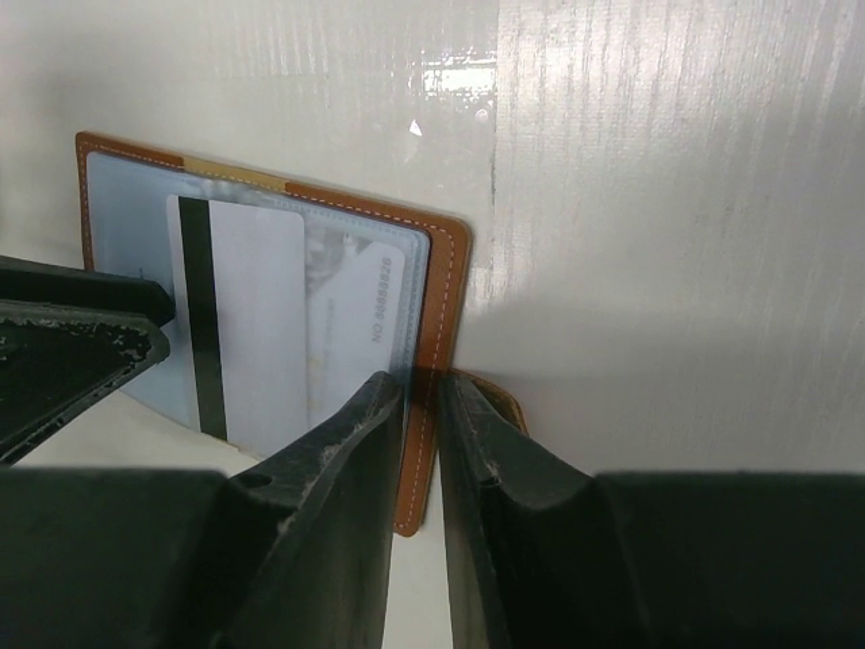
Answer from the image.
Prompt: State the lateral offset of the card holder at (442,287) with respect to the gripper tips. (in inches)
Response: right 0.1 in

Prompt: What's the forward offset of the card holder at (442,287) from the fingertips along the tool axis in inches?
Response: 0.4 in

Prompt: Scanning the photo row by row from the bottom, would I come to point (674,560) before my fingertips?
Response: yes

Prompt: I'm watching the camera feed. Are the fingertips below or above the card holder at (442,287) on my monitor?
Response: below

